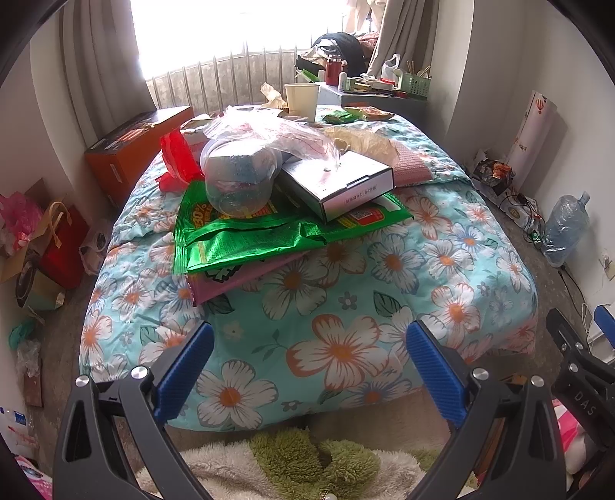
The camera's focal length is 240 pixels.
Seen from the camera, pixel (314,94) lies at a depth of 38.1 cm.
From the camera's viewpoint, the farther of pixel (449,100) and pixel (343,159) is pixel (449,100).
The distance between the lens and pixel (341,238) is 19.0 cm.
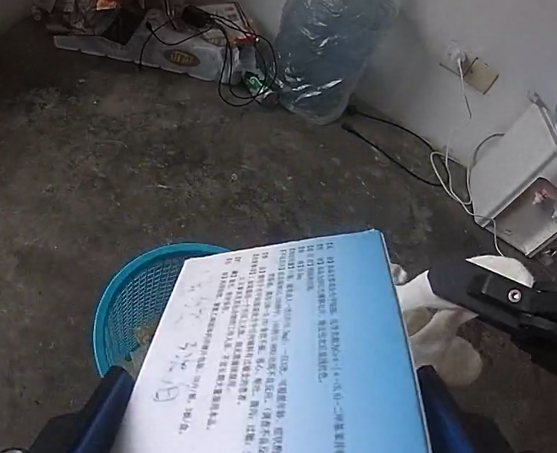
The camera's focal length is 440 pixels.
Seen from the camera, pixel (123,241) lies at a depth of 74.3 cm.
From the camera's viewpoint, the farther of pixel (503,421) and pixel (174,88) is pixel (174,88).
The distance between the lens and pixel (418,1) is 108.5 cm.
